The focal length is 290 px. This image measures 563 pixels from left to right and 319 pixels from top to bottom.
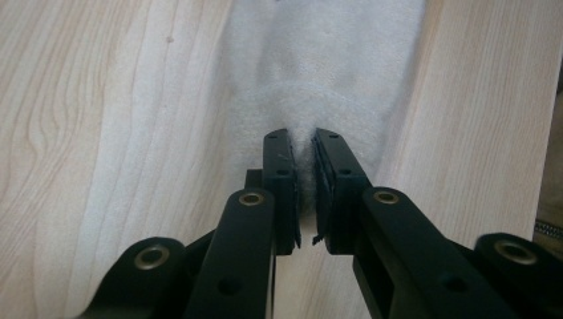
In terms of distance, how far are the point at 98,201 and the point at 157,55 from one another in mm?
88

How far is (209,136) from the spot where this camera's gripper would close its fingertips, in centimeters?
7.1

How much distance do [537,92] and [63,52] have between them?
0.936 feet

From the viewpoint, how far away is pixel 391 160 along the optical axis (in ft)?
0.539

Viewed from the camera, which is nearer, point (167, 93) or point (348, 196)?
point (348, 196)

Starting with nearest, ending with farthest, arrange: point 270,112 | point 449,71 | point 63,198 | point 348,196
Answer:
point 348,196, point 270,112, point 63,198, point 449,71

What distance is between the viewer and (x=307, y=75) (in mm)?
107

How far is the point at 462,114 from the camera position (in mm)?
171

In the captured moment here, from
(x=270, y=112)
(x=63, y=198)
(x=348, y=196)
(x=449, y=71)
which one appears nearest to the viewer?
(x=348, y=196)

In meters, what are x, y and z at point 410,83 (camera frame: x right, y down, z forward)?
(0.078, -0.046, 0.173)

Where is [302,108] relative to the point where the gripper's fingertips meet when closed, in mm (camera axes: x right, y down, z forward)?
(3, -14, -5)

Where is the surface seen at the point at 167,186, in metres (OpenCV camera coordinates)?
(-0.062, 0.015, 0.156)

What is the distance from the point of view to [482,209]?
0.535 feet

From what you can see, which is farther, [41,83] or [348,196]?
[41,83]

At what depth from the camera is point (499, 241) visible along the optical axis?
5.8 cm

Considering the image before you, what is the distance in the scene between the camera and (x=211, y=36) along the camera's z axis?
6.77 inches

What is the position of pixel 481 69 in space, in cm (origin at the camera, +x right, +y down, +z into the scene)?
(12.4, -5.6, 17.7)

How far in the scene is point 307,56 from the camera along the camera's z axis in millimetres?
109

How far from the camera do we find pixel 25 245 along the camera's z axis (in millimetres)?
147

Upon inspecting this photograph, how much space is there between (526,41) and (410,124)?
9.7cm

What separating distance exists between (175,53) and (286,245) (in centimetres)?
13.9

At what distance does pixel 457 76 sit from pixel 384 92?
0.273ft

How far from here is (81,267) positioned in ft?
0.482

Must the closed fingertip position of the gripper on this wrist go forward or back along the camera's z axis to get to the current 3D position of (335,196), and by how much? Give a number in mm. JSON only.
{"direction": "back", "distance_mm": 35}

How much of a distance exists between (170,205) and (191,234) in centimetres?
1.9

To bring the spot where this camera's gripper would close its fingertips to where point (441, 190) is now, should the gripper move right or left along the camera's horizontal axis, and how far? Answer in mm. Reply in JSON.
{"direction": "right", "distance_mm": 86}
